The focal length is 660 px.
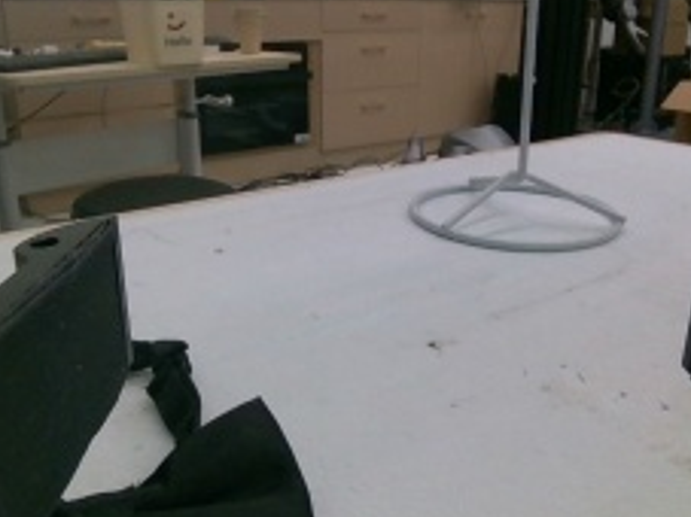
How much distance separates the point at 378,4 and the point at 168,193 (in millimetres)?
2036

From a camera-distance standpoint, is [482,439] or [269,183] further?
[269,183]

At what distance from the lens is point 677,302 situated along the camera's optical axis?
31.7 cm

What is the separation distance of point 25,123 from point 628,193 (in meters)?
2.314

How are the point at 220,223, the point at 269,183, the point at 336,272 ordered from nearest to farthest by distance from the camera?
the point at 336,272, the point at 220,223, the point at 269,183

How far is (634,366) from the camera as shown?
0.264m

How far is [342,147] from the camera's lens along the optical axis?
10.217 feet

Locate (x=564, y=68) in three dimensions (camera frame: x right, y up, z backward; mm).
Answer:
(633, 551, -1882)

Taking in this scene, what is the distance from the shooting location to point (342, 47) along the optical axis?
2.928 meters

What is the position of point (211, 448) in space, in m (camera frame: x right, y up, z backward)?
(-0.036, -0.051, -0.182)

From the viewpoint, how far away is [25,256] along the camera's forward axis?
0.081 metres

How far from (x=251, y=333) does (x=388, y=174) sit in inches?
11.30

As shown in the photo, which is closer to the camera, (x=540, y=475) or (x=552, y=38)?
(x=540, y=475)

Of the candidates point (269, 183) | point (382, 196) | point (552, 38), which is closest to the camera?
point (382, 196)

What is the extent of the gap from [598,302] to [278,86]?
8.853 feet

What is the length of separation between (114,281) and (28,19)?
243.7 centimetres

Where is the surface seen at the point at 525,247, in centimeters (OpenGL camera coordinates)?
(10.3, 0.6, -38.1)

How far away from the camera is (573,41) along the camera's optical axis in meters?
1.833

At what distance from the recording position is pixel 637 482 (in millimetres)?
201

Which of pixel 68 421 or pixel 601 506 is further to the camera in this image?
pixel 601 506

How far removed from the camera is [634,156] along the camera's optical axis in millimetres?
612

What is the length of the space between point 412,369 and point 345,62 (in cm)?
285.9

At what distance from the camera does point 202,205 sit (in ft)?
1.521
